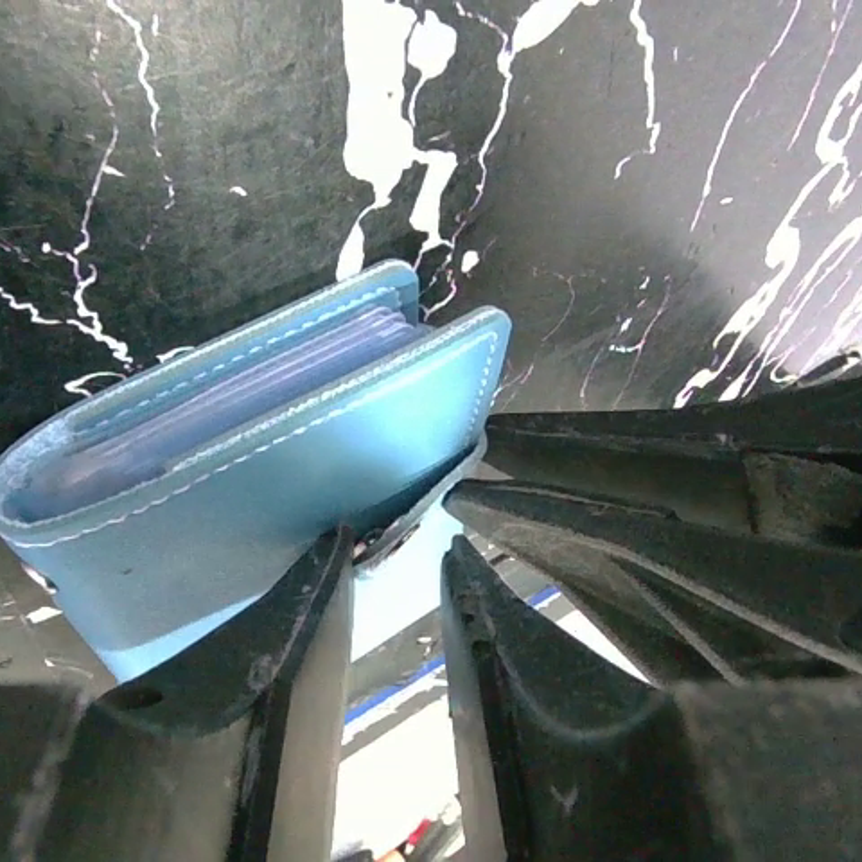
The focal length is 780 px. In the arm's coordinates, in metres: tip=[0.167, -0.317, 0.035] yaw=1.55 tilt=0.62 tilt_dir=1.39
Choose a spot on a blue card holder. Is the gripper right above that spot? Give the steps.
Blue card holder: at (297, 431)
Where the gripper would land: (390, 531)
Error right in the image ≈ -0.014 m
Error up in the image ≈ 0.042 m
Image right, in the arm's axes = (cos(yaw), sin(yaw)) = (cos(1.55), sin(1.55)) = (0.021, 1.000)
Image up, in the arm's axes = (-sin(yaw), cos(yaw)) = (-1.000, 0.021)
Move = error right × image right + error up × image up = -0.014 × (0.021, 1.000) + 0.042 × (-1.000, 0.021) = (-0.042, -0.013) m
Target = tip + move = (0.167, -0.317) + (-0.042, -0.013) = (0.125, -0.330) m
Length of the move = √((-0.042)² + (-0.013)²) = 0.044 m
Lined up (within 0.02 m)? 0.044 ≥ 0.02, so no
